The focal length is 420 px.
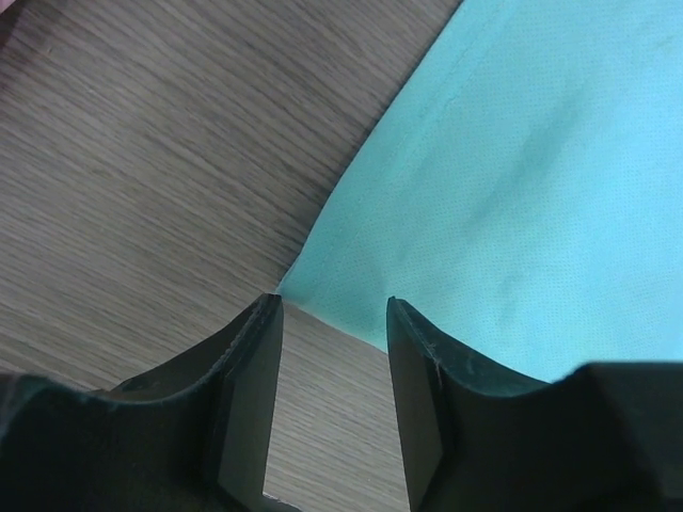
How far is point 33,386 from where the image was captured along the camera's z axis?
33 mm

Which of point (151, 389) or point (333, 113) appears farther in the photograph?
point (333, 113)

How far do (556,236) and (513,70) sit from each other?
0.217ft

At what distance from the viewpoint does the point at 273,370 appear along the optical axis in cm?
12.8

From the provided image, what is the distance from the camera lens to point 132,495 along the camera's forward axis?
0.159 ft

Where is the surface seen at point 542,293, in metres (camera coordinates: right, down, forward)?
(0.084, 0.015, 0.174)

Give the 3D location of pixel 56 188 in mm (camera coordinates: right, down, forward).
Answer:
(-97, -24, 141)

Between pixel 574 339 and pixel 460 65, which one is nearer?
pixel 460 65

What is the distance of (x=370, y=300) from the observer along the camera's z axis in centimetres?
16.7

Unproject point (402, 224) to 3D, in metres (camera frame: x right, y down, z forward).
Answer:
(0.023, -0.013, 0.158)

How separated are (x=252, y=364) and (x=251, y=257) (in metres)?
0.068

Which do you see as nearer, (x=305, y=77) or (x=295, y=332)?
(x=305, y=77)

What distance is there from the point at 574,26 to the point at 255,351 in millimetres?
148

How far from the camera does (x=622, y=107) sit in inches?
5.99

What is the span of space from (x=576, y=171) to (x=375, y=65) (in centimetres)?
8.7

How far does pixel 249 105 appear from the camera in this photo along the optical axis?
139 millimetres

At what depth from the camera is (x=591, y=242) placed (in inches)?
6.67

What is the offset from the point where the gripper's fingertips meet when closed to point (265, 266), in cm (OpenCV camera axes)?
(-2.6, -1.5, 0.9)

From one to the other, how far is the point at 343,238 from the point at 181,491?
0.108 meters

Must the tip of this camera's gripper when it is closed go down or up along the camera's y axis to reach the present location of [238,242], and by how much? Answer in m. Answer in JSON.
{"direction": "up", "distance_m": 0.024}

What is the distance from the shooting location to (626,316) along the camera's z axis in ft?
0.599

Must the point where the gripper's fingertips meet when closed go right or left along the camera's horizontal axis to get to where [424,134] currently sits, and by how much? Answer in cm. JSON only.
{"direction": "right", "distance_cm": 3.2}

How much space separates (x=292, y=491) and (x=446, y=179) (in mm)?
159

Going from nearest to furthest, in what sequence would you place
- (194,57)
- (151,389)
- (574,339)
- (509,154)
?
(151,389)
(194,57)
(509,154)
(574,339)

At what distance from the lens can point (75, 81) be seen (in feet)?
0.429

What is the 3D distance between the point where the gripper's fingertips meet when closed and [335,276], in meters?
0.017

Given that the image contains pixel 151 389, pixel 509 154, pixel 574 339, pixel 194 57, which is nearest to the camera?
pixel 151 389
